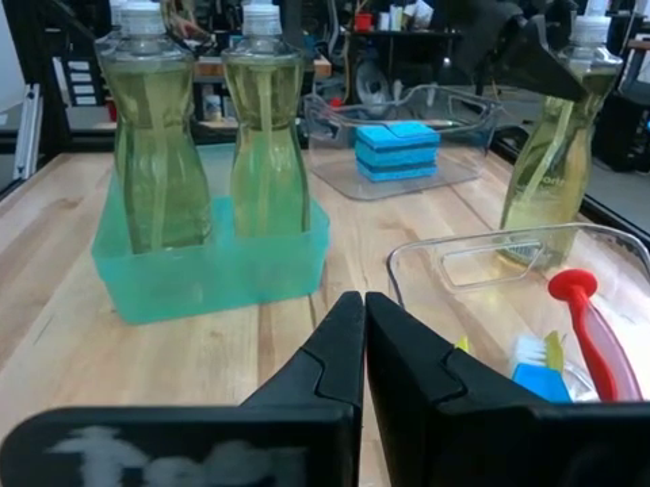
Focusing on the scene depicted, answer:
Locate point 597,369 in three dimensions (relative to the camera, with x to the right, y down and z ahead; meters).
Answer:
(0.154, 0.071, 0.243)

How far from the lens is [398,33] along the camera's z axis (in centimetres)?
315.4

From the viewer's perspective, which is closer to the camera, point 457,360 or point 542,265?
point 457,360

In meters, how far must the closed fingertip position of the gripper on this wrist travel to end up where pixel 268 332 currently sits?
0.25

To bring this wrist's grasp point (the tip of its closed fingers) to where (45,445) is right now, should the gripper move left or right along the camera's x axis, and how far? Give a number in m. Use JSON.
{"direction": "left", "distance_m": 0.035}

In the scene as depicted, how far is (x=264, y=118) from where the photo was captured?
329mm

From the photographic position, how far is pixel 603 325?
261mm

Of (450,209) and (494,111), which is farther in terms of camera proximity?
(494,111)

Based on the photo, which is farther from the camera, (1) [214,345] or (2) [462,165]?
(2) [462,165]

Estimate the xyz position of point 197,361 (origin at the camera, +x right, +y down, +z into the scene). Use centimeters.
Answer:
(-9.2, 8.6, 31.9)

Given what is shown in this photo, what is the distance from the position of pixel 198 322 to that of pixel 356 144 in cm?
37.7

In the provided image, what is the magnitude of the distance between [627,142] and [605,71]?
3.48 meters

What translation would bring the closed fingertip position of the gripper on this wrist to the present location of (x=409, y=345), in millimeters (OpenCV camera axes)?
(2, -1, -33)

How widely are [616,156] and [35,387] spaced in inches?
151.91

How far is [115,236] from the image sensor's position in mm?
354

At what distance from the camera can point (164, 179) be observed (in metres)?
0.34

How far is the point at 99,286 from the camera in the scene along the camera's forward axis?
396mm

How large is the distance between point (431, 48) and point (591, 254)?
3275mm

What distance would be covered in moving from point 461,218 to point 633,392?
0.32 meters

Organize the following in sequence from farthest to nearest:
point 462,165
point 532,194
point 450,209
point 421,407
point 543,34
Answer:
1. point 462,165
2. point 450,209
3. point 532,194
4. point 543,34
5. point 421,407

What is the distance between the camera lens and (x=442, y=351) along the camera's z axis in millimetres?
73

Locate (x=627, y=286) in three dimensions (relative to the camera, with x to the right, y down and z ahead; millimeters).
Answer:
(290, 41, 413)

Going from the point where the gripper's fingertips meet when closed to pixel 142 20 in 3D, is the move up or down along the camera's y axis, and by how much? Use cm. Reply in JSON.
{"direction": "up", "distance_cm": 16.7}

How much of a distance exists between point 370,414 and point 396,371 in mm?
224

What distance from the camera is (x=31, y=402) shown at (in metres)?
0.28

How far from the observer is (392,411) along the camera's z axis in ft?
0.26

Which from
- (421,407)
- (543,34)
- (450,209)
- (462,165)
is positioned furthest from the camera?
(462,165)
